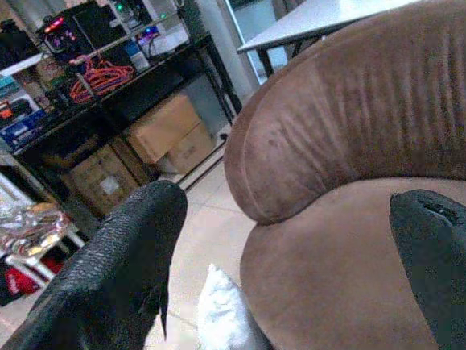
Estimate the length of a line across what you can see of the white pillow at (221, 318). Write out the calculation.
True size ≈ 12.1 cm
Endpoints: (198, 331), (246, 306)
Size in pixels = √((246 - 198)² + (331 - 306)²) = 54 px
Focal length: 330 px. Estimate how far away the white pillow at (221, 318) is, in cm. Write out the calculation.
Distance from the camera = focal length × true size / size in pixels = 330 × 12.1 / 54 = 73.9 cm
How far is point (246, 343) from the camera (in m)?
0.69
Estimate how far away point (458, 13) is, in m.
0.67
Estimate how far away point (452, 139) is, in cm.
71.7
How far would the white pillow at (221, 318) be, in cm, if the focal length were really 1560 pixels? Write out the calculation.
Distance from the camera = focal length × true size / size in pixels = 1560 × 12.1 / 54 = 349.6 cm
